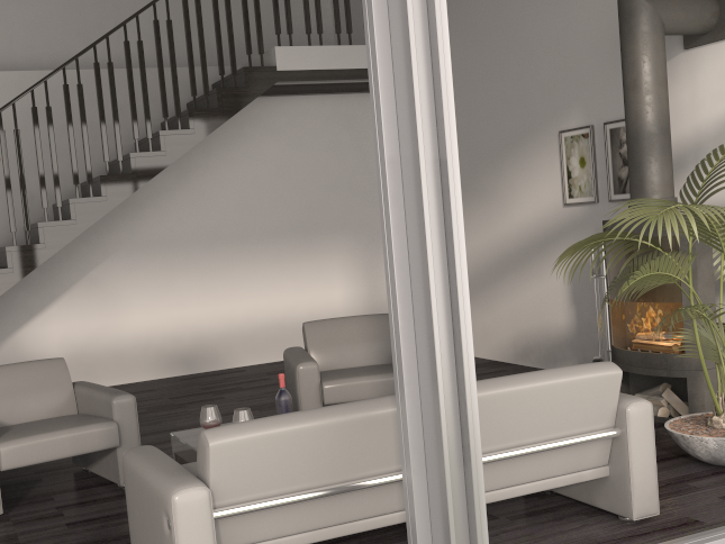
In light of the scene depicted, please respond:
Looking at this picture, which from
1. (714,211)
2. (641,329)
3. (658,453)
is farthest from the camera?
(641,329)

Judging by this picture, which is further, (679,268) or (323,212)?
(323,212)

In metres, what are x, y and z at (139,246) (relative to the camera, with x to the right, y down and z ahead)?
(-2.15, -0.24, 9.56)

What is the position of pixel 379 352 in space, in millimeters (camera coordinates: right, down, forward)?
(115, 554, 6848)

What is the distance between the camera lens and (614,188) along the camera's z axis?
288 inches

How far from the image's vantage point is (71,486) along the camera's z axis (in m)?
5.70

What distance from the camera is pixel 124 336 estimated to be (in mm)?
9505

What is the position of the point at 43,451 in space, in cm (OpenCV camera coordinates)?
(-168, 94, 516)

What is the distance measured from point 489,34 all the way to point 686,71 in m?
2.37

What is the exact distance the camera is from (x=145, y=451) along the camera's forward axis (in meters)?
3.97

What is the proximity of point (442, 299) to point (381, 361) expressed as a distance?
3.64m

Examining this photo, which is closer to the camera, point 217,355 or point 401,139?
point 401,139

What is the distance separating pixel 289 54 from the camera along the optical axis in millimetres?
9115

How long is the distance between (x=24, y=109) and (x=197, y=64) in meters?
2.28

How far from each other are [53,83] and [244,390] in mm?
3392

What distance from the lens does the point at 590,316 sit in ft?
25.4

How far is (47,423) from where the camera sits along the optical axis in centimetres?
550

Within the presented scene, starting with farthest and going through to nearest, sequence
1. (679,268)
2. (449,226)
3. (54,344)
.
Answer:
(54,344) → (679,268) → (449,226)

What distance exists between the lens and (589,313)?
774 cm

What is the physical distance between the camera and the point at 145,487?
367cm

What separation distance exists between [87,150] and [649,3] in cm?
470

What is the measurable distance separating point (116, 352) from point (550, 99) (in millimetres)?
4650

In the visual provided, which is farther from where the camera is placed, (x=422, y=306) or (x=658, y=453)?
(x=658, y=453)
